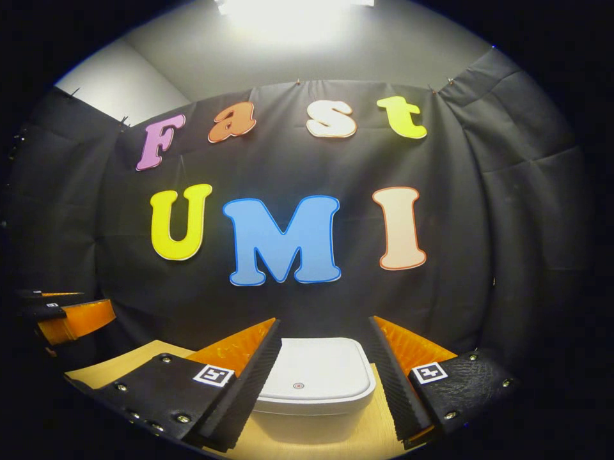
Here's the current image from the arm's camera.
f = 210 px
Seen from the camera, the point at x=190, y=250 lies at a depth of 58.9 cm.
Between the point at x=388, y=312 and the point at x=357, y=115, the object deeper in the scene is the point at x=357, y=115.
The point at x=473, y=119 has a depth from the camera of 56.2 cm.
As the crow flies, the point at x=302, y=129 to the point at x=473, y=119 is 78.6 cm.
